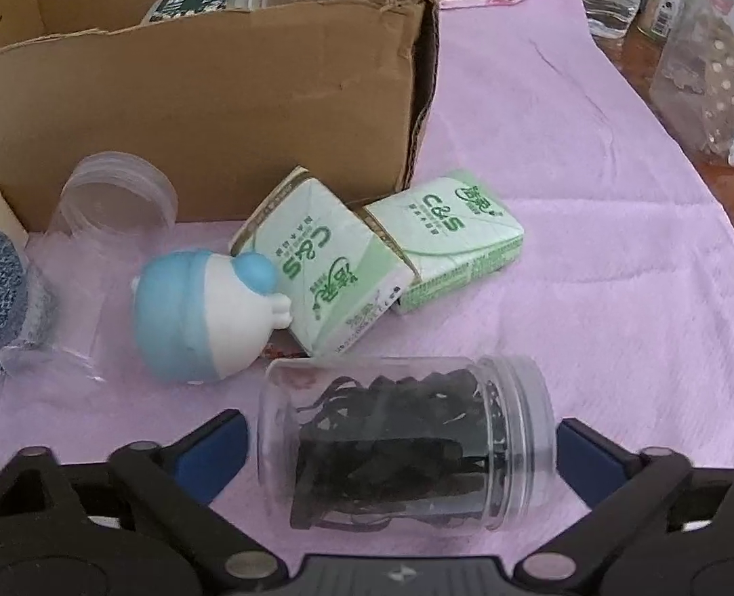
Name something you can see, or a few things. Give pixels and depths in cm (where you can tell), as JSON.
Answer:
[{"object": "blue-and-white figurine", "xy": [202, 315], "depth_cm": 14.6}, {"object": "empty clear jar", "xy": [109, 203]}]

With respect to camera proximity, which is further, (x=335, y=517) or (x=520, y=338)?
(x=520, y=338)

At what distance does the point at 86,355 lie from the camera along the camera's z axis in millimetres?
142

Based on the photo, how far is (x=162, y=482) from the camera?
7.6cm

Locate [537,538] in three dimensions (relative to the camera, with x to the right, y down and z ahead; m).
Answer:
(0.054, 0.079, 0.144)

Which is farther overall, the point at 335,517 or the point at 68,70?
the point at 68,70

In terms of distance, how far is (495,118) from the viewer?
0.277 metres

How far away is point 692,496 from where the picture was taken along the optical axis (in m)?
0.074

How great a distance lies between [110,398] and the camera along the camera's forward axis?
174 mm

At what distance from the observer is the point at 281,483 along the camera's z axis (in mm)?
113

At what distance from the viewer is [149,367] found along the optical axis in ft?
0.483

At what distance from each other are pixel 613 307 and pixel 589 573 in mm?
171

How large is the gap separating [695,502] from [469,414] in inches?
2.23

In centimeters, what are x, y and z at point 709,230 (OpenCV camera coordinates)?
(18.9, -3.8, 23.1)

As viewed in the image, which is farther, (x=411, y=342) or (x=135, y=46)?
(x=411, y=342)

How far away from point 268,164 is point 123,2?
0.843 feet

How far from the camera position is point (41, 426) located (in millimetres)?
165

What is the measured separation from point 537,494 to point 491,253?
0.108m
